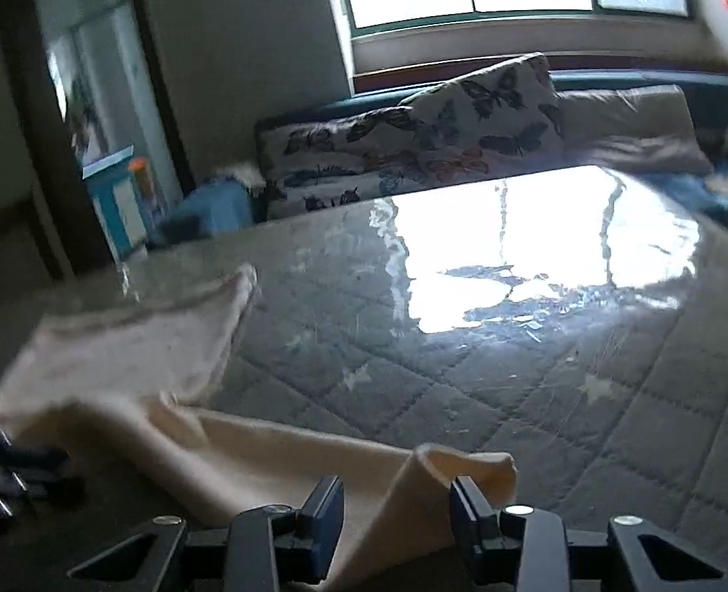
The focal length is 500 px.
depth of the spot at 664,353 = 254 mm.
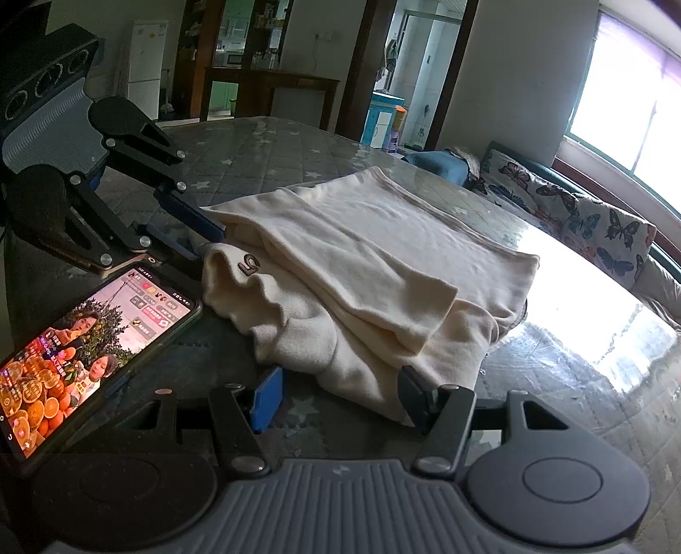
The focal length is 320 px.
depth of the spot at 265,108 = 2399 mm.
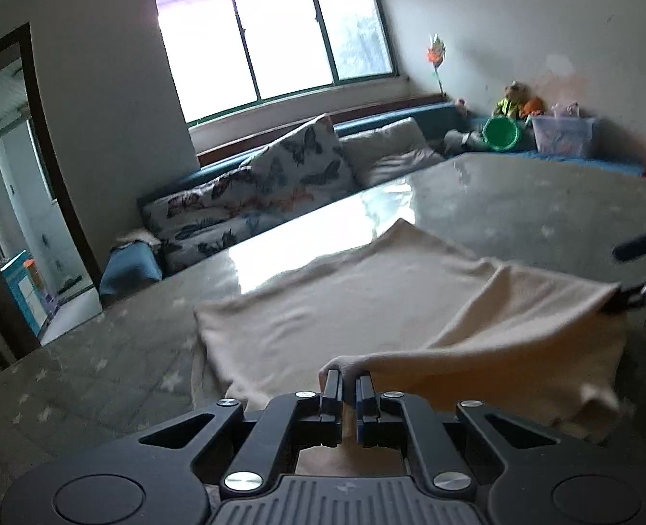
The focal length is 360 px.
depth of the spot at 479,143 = 2107 mm.
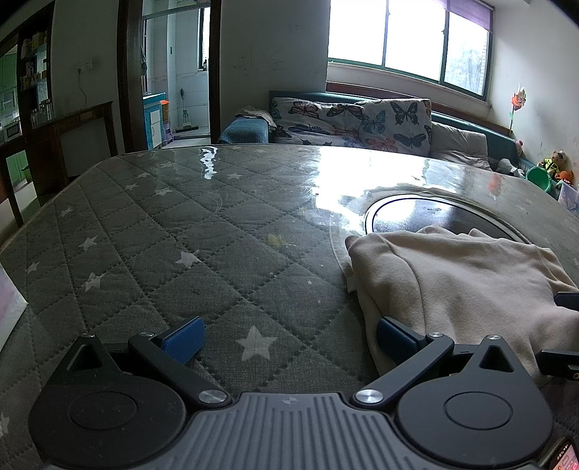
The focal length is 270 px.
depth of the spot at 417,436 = 45 mm.
